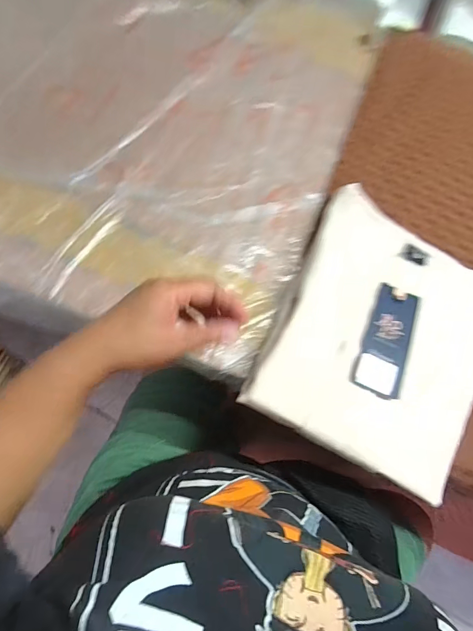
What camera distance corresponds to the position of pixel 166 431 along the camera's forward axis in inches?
19.97

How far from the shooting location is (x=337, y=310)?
400mm

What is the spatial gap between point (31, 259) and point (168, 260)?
0.14 metres

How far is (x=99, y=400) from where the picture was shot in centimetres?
93.4

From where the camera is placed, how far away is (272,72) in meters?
0.53

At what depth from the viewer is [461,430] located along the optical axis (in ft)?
1.26

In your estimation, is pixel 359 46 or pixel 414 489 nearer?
pixel 414 489

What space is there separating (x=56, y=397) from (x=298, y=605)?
0.21 meters

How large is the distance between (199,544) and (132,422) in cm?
34.8

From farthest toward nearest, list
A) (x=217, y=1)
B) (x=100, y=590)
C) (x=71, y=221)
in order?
1. (x=217, y=1)
2. (x=71, y=221)
3. (x=100, y=590)

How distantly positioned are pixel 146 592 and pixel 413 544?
522 millimetres

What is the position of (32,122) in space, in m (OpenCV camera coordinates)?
(-0.231, -0.206, 0.459)

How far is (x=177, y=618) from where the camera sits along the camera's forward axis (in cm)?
15.3

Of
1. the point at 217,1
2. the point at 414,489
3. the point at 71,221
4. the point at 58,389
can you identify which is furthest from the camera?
the point at 217,1

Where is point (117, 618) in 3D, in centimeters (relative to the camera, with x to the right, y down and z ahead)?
(-5.4, 13.7, 14.3)

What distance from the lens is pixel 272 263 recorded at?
1.457 ft

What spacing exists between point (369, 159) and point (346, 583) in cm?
45.6

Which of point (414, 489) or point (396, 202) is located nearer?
point (414, 489)

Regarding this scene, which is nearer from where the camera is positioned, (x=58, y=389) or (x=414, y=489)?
(x=58, y=389)

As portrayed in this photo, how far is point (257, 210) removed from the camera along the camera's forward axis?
470 millimetres

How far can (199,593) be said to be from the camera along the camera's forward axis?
16.6 cm

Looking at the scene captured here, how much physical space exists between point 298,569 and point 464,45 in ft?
2.20

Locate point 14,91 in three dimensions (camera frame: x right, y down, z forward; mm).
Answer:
(-255, -243, 470)
